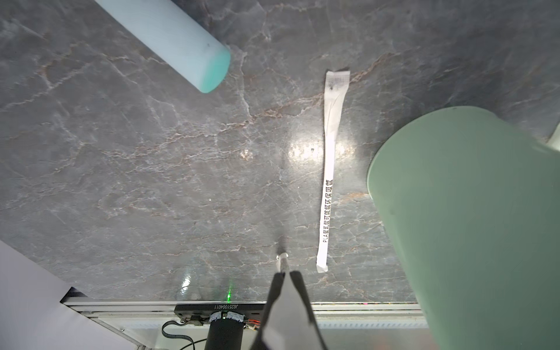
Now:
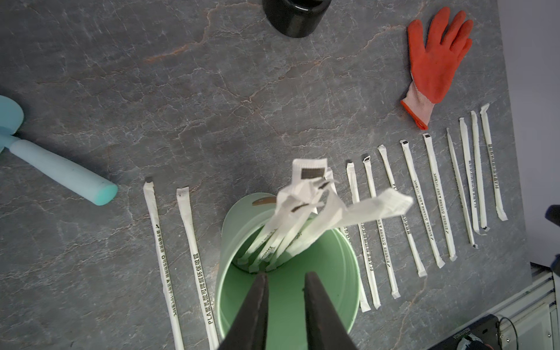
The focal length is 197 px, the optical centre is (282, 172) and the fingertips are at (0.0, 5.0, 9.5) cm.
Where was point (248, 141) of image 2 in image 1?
out of view
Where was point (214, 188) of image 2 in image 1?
[394, 82]
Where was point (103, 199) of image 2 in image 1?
[212, 83]
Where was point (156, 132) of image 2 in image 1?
out of view
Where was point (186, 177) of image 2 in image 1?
[349, 48]
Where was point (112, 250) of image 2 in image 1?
[224, 151]
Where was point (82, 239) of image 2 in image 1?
[184, 130]
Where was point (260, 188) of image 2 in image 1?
[478, 99]
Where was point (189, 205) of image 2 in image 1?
[341, 108]
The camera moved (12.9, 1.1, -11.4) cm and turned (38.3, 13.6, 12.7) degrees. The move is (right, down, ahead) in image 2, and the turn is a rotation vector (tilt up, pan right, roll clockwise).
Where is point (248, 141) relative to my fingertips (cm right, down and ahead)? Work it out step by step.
Same point in image 1: out of view, so can't triangulate
Depth ~ 28.2 cm
Right of the camera ~ -4.8 cm
Down from the camera ~ -4.1 cm
From the fingertips = (right, down, depth) - fingertips = (-4.8, -4.1, 28.2) - (0.0, 5.0, 9.5) = (-4.8, -9.1, 18.7) cm
Is that point where the fingertips would close? no
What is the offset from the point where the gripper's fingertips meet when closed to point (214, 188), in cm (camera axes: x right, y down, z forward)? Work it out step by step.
Same point in image 1: (394, 82)
Lens distortion: small
Corrected for the turn = (394, 82) rotated by (-38.3, -13.6, -12.7) degrees = (326, 207)
Disparity in x = 326 - 214 = 112 px
Pixels from centre = 326 - 282 = 44 px
Depth = (focal length * move right - pixels from centre * move ahead) / disparity = (197 * 12.9 - 44 * (-11.4)) / 112 = (2541.3 - (-501.6)) / 112 = 3042.9 / 112 = 27.2 cm
Right of the camera ~ -9.3 cm
Down from the camera ~ 2.0 cm
From the fingertips = (right, down, depth) - fingertips = (-9.3, 2.0, 27.2) - (0.0, 5.0, 9.5) = (-9.3, -3.0, 17.7) cm
Is that point where the fingertips would close? no
